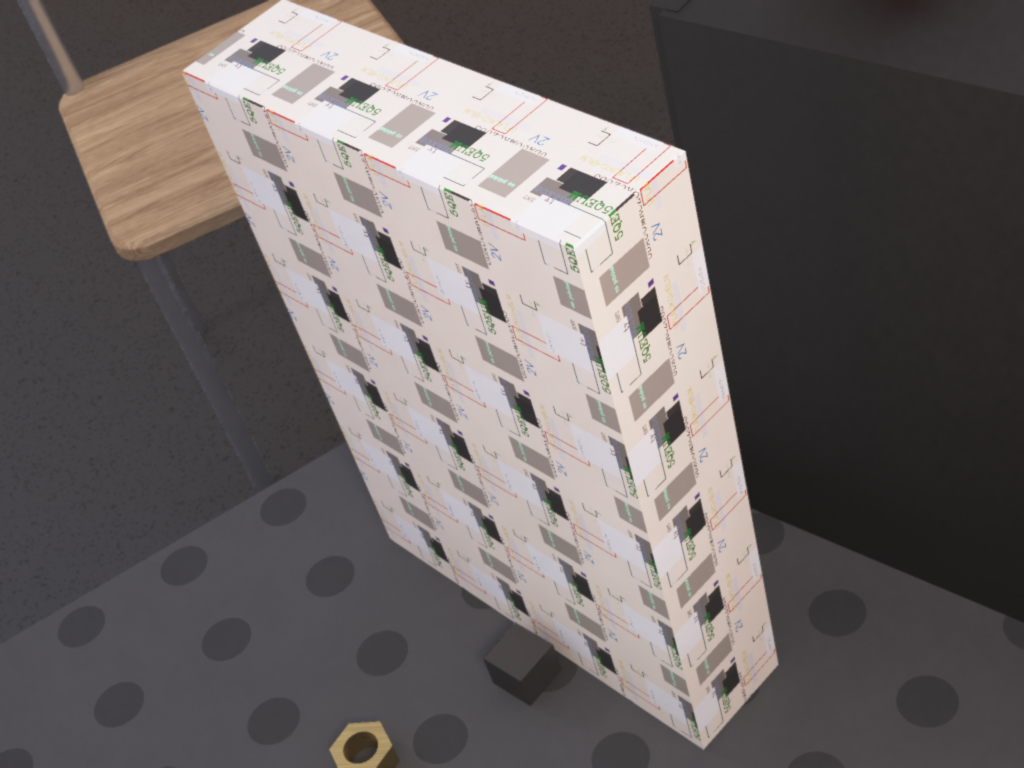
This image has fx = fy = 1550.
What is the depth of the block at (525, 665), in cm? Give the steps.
Real size ≈ 3.1 cm
Edge pixels: (498, 642), (548, 685)
Size in the image = √((548 − 498)² + (685 − 642)²) = 66 px
Distance from the camera = focal length × real size ÷ size in the image = 1550 × 3.1 ÷ 66 = 72.8 cm
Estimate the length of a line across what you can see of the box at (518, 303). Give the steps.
Real size ≈ 32.0 cm
Edge pixels: (402, 44), (712, 737)
Size in the image = √((712 − 402)² + (737 − 44)²) = 759 px
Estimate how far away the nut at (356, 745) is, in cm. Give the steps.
Real size ≈ 2.7 cm
Edge pixels: (333, 745), (391, 745)
Size in the image = 391 − 333 = 58 px
Distance from the camera = focal length × real size ÷ size in the image = 1550 × 2.7 ÷ 58 = 72.2 cm
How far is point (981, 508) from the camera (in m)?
0.641
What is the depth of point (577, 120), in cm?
51.2
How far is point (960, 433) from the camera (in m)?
0.616
